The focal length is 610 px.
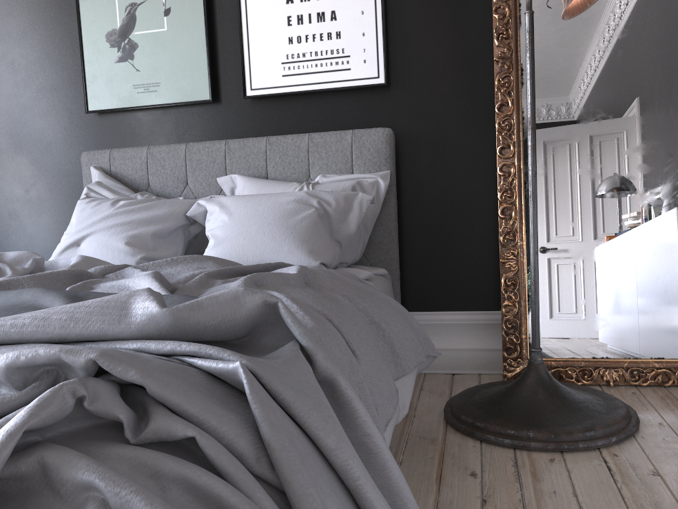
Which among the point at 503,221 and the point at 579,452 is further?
the point at 503,221

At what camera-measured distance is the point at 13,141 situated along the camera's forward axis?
12.2 ft

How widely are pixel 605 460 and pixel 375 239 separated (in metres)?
1.49

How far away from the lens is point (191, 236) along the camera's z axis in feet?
9.95

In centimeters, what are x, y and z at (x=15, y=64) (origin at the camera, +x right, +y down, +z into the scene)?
(-194, -114, 368)

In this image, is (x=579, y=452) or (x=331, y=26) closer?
(x=579, y=452)

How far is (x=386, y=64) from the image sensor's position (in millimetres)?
3147

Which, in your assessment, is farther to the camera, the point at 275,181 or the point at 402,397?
the point at 275,181

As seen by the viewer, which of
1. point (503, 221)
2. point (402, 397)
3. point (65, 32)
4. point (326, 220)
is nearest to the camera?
point (402, 397)

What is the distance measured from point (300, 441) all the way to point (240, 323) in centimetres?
26

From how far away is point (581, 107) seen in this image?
9.60ft

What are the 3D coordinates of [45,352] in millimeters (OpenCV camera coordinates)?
(-405, 135, 840)

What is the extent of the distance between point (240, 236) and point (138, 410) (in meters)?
1.76

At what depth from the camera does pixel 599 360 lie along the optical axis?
289cm

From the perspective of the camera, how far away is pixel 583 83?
2923 millimetres

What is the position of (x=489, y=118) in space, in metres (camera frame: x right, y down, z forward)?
(0.77, -0.69, 3.12)

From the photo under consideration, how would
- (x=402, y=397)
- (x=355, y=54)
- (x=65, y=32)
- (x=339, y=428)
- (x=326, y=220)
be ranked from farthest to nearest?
1. (x=65, y=32)
2. (x=355, y=54)
3. (x=326, y=220)
4. (x=402, y=397)
5. (x=339, y=428)

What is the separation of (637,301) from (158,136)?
268 cm

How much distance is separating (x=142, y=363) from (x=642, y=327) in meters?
2.62

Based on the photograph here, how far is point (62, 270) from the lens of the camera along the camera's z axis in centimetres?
200

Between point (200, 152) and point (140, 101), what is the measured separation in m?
0.52

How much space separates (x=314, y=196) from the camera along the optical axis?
9.08 feet

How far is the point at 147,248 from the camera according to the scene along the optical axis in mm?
2806
